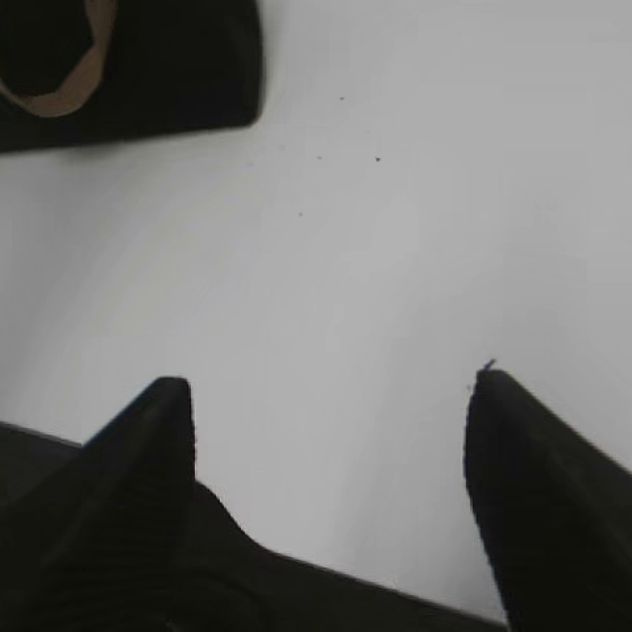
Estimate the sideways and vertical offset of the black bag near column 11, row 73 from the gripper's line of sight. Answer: 21.6 cm left / 2.4 cm up.
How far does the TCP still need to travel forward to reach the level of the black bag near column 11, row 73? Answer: 38.5 cm.
